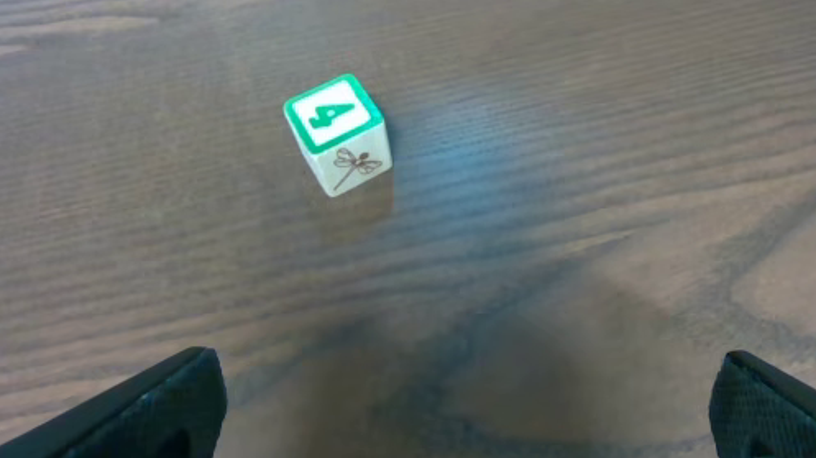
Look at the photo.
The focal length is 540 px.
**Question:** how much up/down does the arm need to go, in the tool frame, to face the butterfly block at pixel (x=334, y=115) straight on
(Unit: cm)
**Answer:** Up: 1.0 cm

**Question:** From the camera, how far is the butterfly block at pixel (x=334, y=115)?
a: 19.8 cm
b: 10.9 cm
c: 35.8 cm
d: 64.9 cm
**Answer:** a

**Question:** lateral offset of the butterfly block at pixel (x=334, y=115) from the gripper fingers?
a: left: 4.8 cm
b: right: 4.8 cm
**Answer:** a

